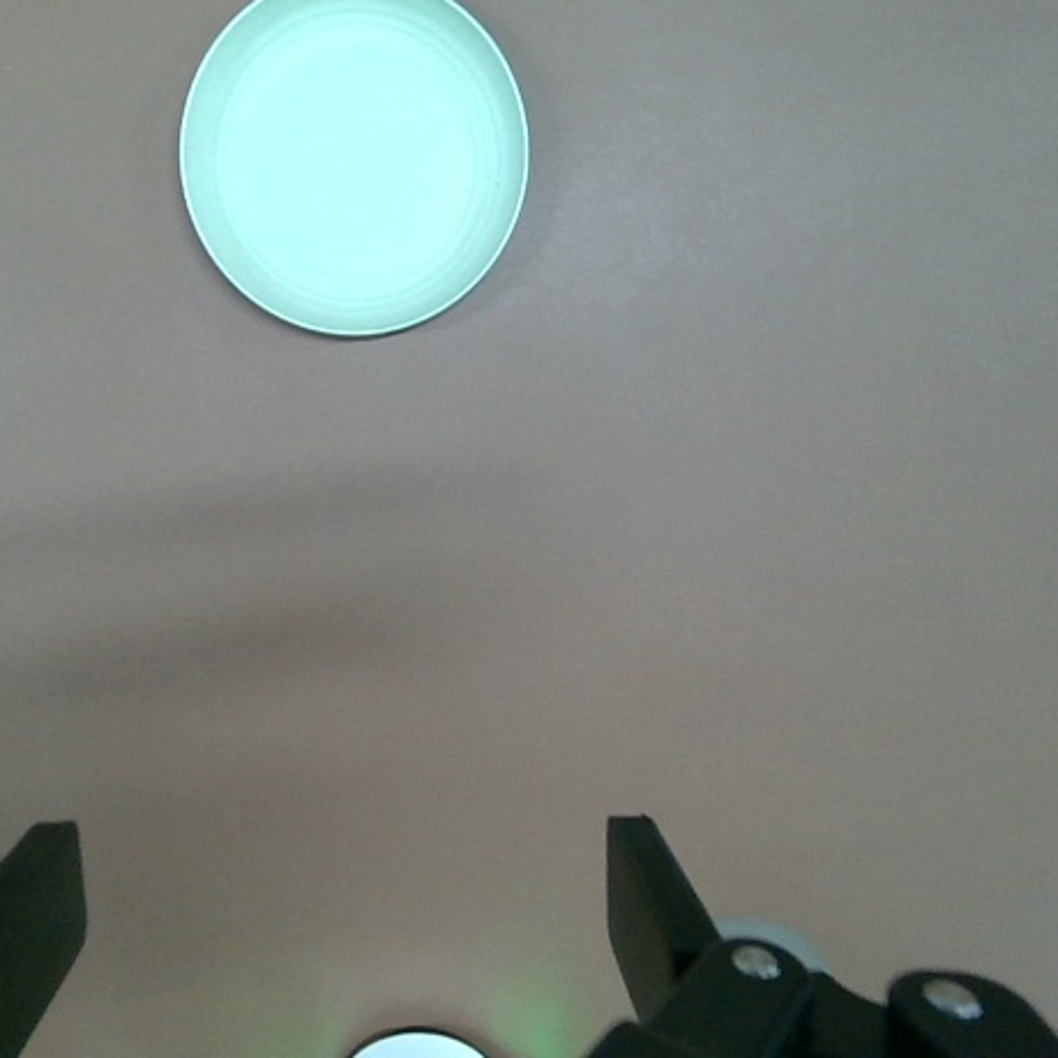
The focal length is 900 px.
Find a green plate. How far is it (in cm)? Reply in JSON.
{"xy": [356, 118], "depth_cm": 58.1}
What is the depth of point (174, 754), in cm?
67.0
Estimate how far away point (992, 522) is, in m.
0.622
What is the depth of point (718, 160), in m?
0.582
